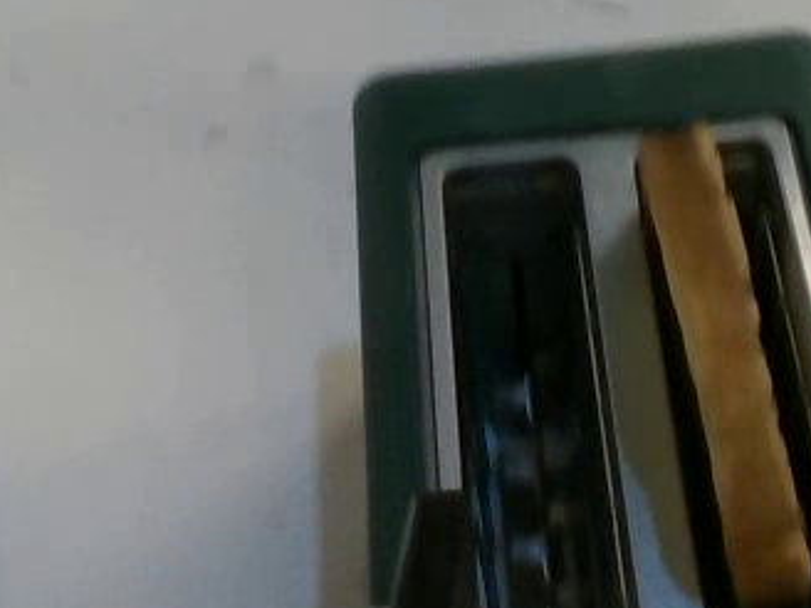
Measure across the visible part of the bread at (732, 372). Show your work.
True size ≈ 1.5 cm
Endpoints: (693, 381), (766, 365)
Size in the image = √((766 - 693)² + (381 - 365)²) = 75 px
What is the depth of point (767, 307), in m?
0.366
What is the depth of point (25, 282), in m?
0.574
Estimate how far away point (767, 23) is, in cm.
63.1
